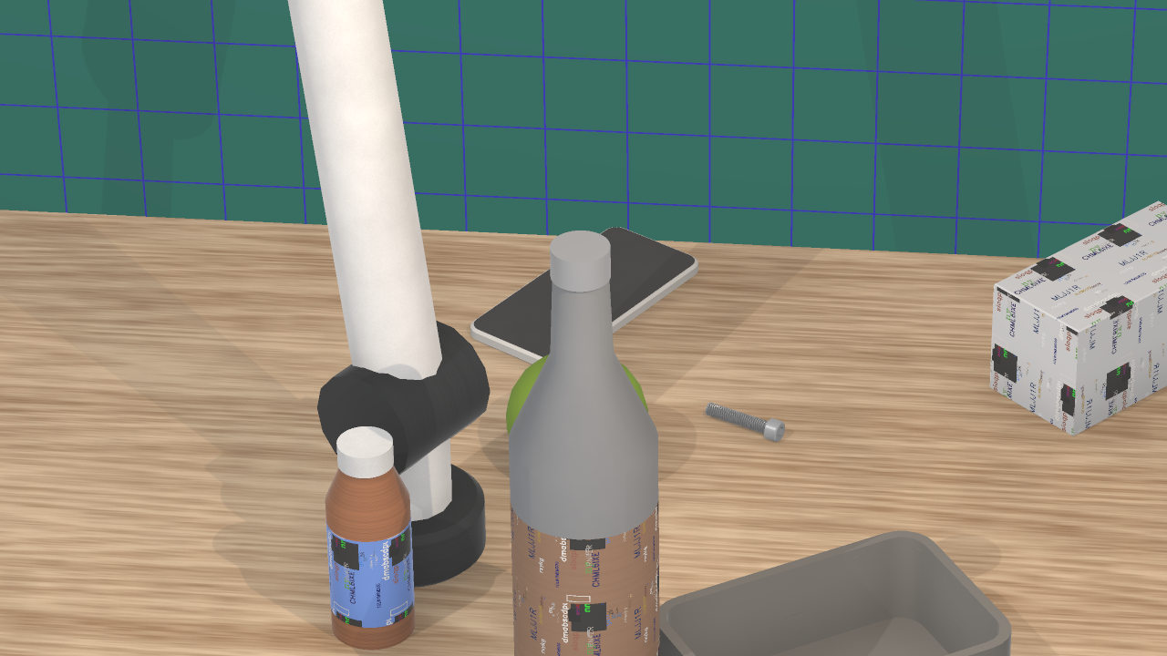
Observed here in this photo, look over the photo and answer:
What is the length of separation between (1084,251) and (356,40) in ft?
1.684

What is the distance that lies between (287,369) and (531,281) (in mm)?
171

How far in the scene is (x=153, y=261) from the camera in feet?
9.444

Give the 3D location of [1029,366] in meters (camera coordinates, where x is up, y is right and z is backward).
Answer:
(-0.022, 0.257, -2.713)

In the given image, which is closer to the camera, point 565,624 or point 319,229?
point 565,624

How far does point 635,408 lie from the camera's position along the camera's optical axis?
2.366m

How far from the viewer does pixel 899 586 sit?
254.8 cm

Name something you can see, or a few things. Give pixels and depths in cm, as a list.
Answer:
- bottle (369, 544): 250.9 cm
- bolt (748, 421): 271.1 cm

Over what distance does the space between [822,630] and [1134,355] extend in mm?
295

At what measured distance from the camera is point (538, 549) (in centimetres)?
238.7

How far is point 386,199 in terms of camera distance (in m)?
2.490

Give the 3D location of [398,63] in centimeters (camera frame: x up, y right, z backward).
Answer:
(17.4, -12.1, -308.9)

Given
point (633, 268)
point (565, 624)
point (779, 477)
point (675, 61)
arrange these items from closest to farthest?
1. point (565, 624)
2. point (779, 477)
3. point (633, 268)
4. point (675, 61)

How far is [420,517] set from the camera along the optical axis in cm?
258.7

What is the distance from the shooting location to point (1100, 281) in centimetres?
271.0

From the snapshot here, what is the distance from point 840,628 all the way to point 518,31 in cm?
65.5

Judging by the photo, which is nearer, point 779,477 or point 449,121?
point 779,477

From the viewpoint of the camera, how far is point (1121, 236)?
2.751 metres
